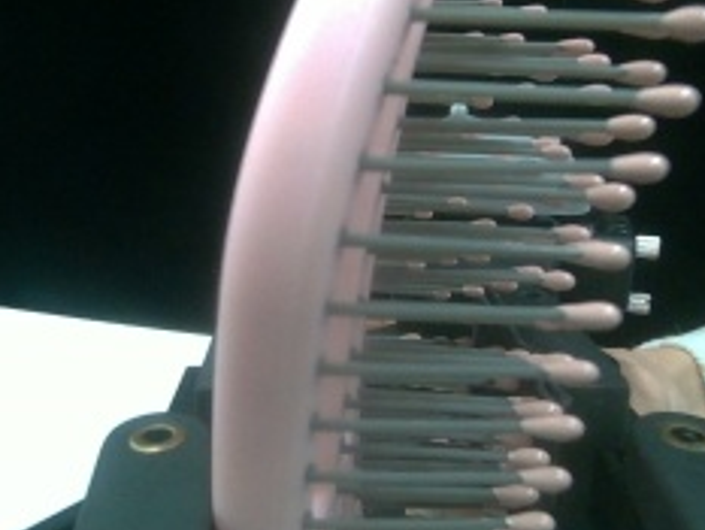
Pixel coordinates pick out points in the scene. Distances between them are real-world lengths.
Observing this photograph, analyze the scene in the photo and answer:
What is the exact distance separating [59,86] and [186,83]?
0.828ft

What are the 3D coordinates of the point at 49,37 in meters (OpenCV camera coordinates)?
(-0.536, -0.401, 1.149)

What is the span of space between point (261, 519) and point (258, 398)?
0.013 meters

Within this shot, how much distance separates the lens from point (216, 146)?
1149mm

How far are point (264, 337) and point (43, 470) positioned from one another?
0.359m

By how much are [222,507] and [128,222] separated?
1.249m

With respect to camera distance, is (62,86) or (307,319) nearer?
(307,319)

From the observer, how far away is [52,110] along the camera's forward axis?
1.192 m

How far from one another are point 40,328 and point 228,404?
50.0 centimetres

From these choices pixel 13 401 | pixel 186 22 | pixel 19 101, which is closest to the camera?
pixel 13 401

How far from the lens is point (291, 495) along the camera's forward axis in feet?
0.211

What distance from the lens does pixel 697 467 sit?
0.069 m

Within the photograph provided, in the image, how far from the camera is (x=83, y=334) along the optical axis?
1.653 feet

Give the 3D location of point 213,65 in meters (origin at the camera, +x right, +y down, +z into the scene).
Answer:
(-0.234, -0.333, 1.099)

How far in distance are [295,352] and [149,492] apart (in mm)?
22

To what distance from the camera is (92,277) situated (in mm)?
1297

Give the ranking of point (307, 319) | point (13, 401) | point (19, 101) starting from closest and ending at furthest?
point (307, 319) < point (13, 401) < point (19, 101)

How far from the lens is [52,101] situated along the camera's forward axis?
1186 mm

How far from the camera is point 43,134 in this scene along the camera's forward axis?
1213mm

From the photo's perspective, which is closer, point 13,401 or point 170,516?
point 170,516

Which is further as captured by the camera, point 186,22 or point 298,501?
point 186,22

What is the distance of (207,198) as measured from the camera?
3.889 feet

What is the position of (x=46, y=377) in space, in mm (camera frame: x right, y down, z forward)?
(-214, 78, 445)
